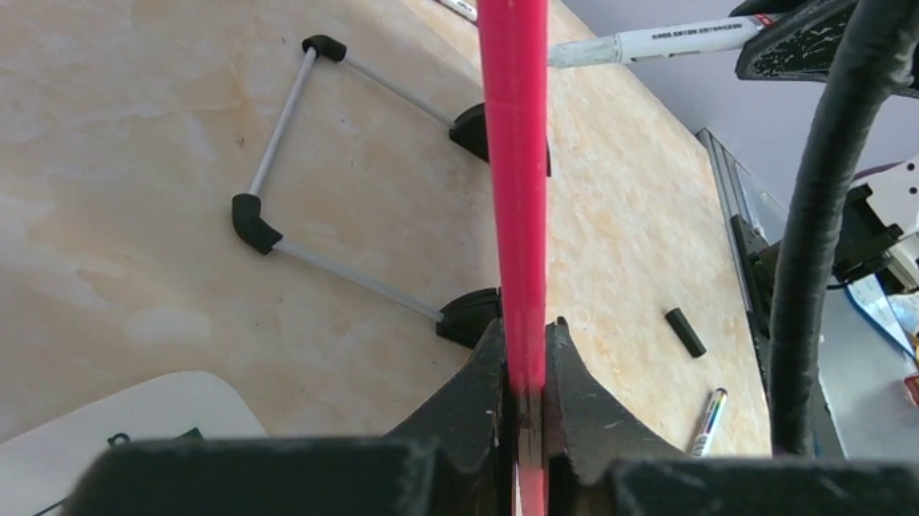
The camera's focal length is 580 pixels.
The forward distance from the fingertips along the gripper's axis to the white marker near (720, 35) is 0.106 m.
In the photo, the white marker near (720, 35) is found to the right of the gripper.
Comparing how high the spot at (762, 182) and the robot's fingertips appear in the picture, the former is higher.
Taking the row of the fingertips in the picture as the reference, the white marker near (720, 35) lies above it.
